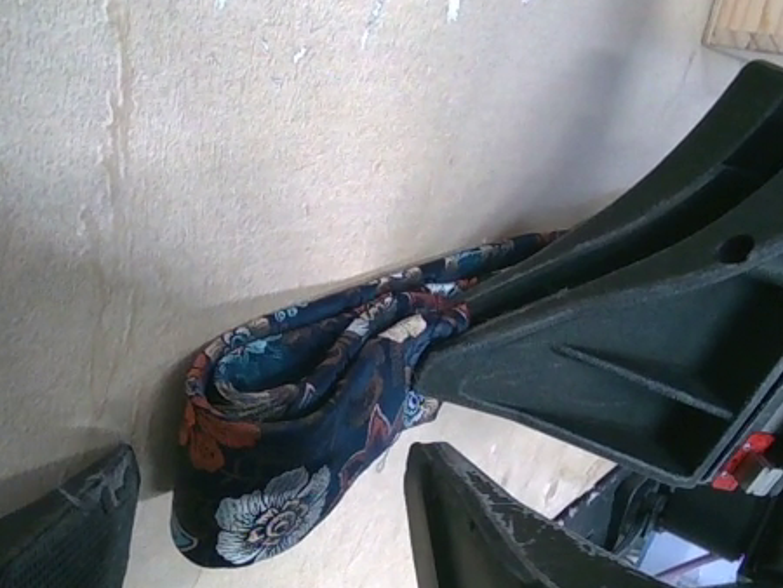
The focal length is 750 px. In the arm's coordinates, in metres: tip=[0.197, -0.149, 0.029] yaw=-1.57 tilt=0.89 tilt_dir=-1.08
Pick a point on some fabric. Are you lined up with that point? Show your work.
Fabric: pixel (300, 397)
Spot straight below the gripper: (285, 460)
Gap right in the image: about 0.009 m
Gap up in the image: about 0.009 m
Image right, in the arm's axes = (cos(yaw), sin(yaw)) = (cos(-1.57), sin(-1.57)) = (0.001, -1.000)
Image up, in the arm's axes = (-sin(yaw), cos(yaw)) = (1.000, 0.001)
Move = gap right * image right + gap up * image up = 0.009 * (0.001, -1.000) + 0.009 * (1.000, 0.001) = (0.009, -0.009) m
Target = tip + move = (0.197, -0.149) + (0.009, -0.009) = (0.206, -0.158) m
Distance to move = sqrt(0.009^2 + (-0.009)^2) = 0.013 m
Lined up (within 0.02 m)? 0.013 < 0.02, so yes
